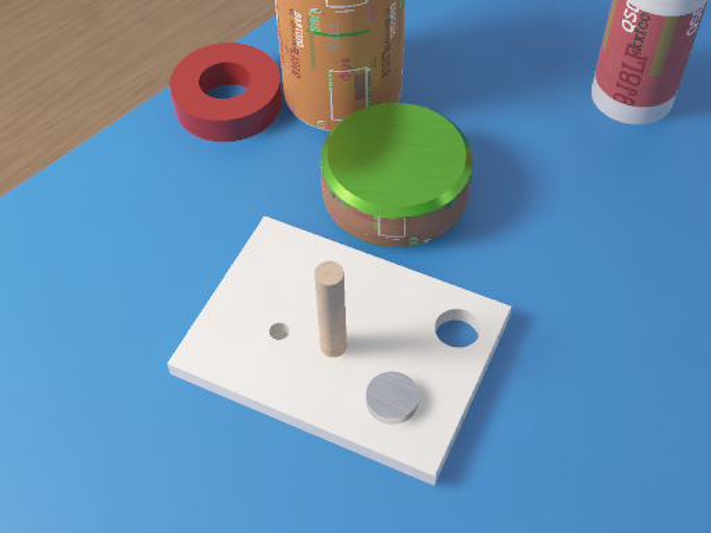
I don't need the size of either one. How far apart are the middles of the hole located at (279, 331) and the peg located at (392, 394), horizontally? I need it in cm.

7.0

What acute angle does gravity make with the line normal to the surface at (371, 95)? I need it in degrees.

90

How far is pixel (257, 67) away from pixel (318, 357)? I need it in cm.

20.7

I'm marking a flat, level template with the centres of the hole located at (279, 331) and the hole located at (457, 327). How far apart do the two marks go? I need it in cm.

9.2

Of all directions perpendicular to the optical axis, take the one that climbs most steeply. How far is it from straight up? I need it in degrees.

54

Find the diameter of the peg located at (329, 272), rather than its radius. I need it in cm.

1.4

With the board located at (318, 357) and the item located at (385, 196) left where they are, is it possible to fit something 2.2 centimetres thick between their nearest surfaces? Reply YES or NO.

NO.

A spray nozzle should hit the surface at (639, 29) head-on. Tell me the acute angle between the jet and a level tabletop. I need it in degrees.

0

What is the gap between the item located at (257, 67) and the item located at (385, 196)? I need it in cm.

5.1

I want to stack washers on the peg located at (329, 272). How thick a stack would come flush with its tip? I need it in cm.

6.5

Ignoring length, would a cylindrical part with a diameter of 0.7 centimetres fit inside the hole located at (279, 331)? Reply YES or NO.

YES.

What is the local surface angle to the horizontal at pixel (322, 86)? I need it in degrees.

90

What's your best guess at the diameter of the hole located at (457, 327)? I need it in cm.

2.4

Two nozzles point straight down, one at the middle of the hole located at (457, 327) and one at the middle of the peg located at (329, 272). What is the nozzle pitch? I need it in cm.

6.5

